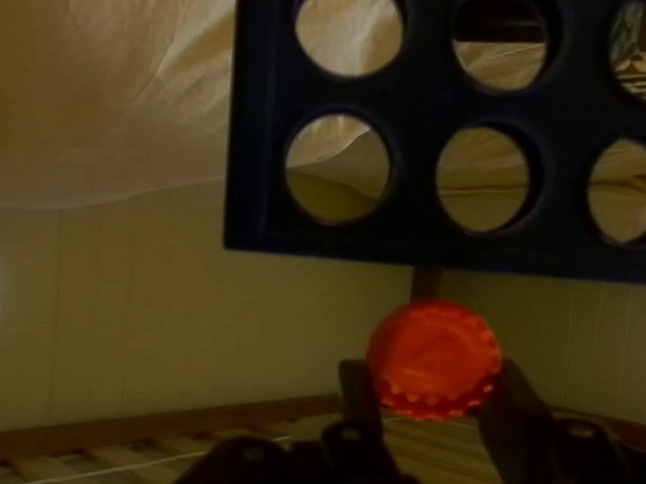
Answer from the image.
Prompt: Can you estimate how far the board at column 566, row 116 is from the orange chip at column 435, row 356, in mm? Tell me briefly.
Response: I get 62 millimeters.

